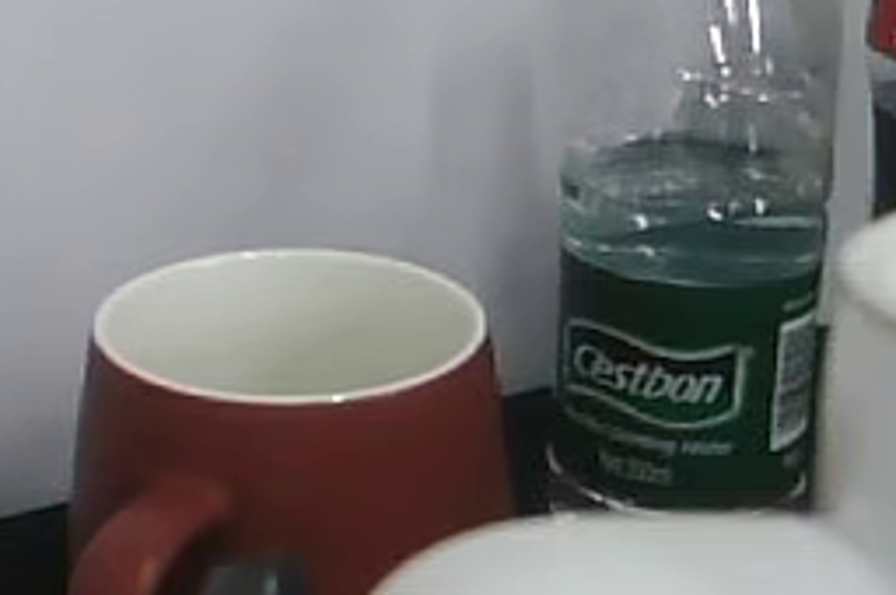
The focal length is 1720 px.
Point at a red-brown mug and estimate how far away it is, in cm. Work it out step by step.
Position in the image: (208, 470)
Edge pixels: (71, 512), (509, 512)
Size in the image = 509 - 71 = 438 px
True size ~ 4.6 cm
Depth = focal length * true size / size in the image = 1720 * 4.6 / 438 = 18.1 cm
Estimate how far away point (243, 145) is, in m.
0.244
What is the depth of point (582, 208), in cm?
21.0
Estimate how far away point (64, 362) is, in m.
0.242
